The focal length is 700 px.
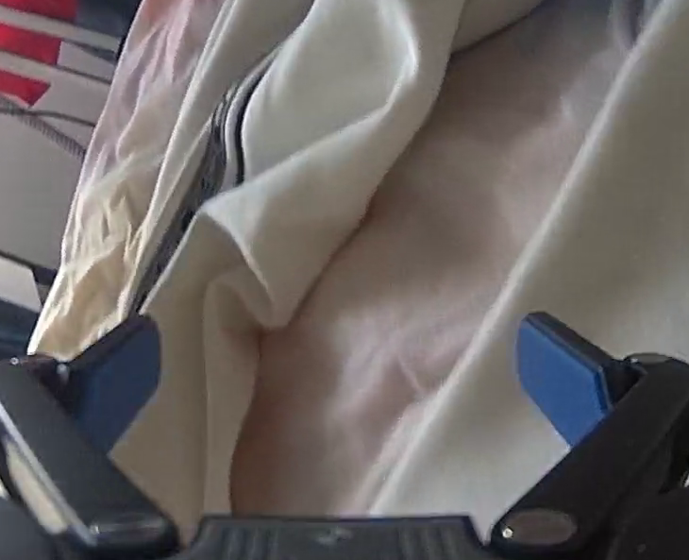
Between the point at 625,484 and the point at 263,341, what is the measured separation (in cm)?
29.9

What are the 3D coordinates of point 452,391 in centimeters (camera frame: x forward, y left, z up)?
(22.5, -3.5, -3.7)

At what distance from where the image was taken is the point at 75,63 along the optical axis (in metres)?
1.190

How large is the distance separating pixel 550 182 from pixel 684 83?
5.6 cm

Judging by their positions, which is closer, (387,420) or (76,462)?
(76,462)

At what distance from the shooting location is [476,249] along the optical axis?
9.50 inches

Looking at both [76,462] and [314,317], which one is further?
[314,317]

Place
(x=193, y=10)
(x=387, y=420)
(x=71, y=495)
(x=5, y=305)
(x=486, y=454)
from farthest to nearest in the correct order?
(x=5, y=305)
(x=193, y=10)
(x=387, y=420)
(x=486, y=454)
(x=71, y=495)

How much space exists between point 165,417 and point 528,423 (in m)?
0.201

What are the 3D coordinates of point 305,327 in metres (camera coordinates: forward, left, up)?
(0.325, 0.018, -0.022)

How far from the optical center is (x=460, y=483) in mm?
217

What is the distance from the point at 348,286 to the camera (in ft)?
0.994

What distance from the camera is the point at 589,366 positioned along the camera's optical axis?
0.338 feet

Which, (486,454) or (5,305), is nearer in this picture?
(486,454)

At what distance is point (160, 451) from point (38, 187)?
1574 mm

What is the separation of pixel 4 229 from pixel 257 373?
1.643m

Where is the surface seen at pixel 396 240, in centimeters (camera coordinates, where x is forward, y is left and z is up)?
(28.0, -2.1, 1.6)

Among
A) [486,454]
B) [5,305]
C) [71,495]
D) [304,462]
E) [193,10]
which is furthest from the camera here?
[5,305]

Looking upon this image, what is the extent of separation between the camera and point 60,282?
61.6 centimetres

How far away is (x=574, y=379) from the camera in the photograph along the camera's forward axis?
10.8 centimetres

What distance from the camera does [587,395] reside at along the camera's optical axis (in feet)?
0.340

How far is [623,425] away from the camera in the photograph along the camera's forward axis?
7.9cm

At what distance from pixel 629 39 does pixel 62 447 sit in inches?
7.23
